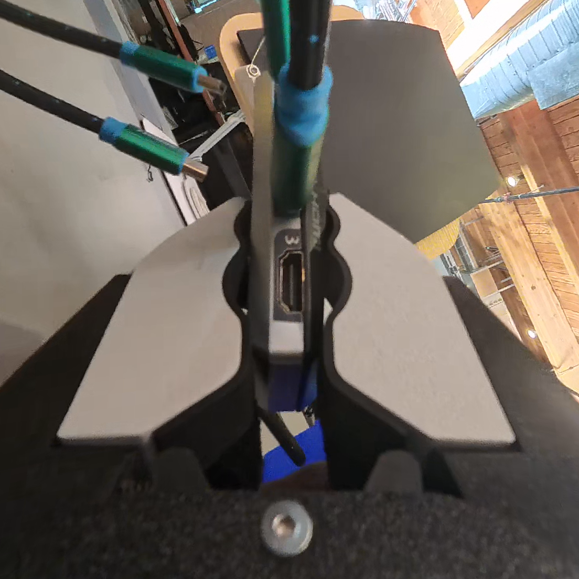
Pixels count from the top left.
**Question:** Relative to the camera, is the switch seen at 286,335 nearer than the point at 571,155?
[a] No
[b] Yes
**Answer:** b

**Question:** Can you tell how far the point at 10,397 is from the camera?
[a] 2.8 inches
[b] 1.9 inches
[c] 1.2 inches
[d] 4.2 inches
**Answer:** a

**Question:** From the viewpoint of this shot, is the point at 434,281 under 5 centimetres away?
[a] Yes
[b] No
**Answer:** b

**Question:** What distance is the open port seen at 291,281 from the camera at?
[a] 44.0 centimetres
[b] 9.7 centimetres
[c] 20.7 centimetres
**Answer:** b

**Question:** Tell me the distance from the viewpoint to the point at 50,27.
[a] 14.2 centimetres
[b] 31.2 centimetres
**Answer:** a

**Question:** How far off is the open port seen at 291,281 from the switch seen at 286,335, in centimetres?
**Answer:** 1.3 centimetres

